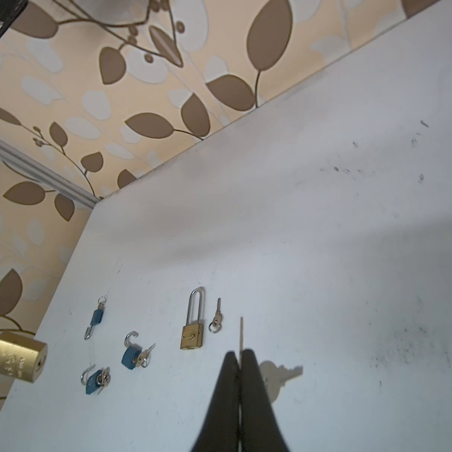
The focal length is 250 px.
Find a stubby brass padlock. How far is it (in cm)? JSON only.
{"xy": [17, 355], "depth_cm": 14.0}
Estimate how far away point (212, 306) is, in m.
0.34
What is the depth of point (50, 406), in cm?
45.4
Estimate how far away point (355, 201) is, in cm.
28.4
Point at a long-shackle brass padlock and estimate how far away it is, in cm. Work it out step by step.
Pixel: (192, 333)
Edges: (190, 349), (196, 288)
Span in pixels = √((196 − 190)² + (349 − 288)²) = 61 px
True span ≈ 7.8 cm
Distance = focal length × true span ÷ span in pixels = 250 × 7.8 ÷ 61 = 32.0 cm
